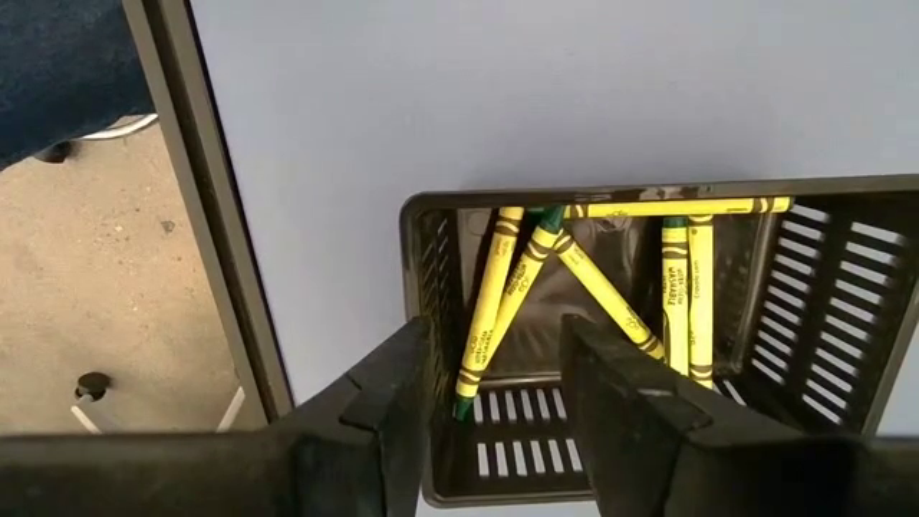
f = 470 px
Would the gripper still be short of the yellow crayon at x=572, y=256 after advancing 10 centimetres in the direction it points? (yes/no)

No.

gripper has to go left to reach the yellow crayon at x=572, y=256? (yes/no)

No.

